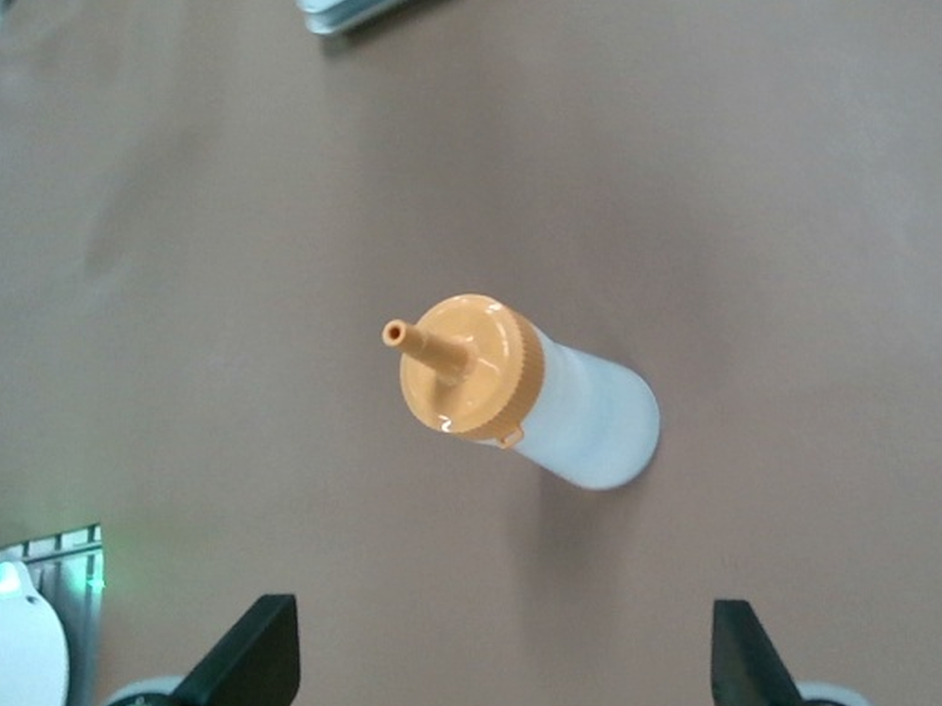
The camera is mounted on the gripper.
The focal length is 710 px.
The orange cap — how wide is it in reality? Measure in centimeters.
approx. 5.3 centimeters
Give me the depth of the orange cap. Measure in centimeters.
approx. 25.3 centimeters
